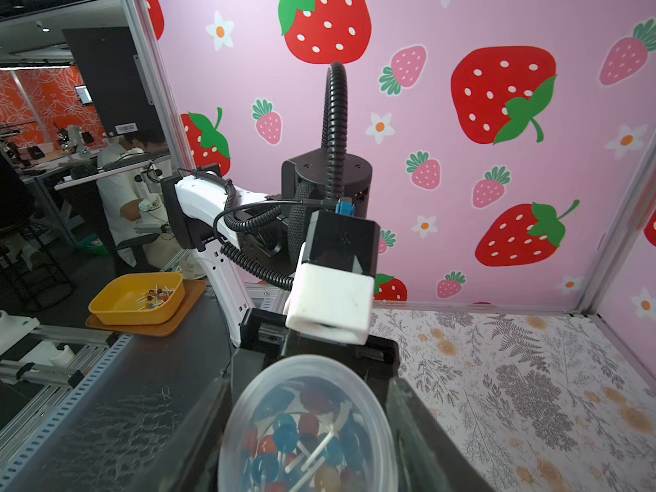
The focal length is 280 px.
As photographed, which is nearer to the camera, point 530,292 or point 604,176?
point 604,176

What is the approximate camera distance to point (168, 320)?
76.8 centimetres

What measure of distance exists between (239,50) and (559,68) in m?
0.620

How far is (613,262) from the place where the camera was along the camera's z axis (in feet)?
2.259

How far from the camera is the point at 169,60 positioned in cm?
59.1

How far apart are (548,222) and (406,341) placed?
1.378 ft

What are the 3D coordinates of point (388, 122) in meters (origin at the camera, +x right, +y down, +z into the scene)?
(0.128, -0.252, 0.610)

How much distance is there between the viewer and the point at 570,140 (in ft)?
1.945

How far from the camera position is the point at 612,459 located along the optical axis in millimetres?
489

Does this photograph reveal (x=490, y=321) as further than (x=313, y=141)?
Yes

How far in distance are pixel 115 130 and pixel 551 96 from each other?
1024 mm

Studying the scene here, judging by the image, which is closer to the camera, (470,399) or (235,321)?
(235,321)

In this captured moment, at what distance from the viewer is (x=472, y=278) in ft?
2.579

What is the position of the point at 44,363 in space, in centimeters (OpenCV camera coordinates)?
(-74.7, 28.8, 67.2)

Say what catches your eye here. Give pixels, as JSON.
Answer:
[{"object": "candies", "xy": [297, 442]}]

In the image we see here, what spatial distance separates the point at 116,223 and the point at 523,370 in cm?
165.6

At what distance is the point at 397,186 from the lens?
0.679m

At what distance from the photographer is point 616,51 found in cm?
51.6
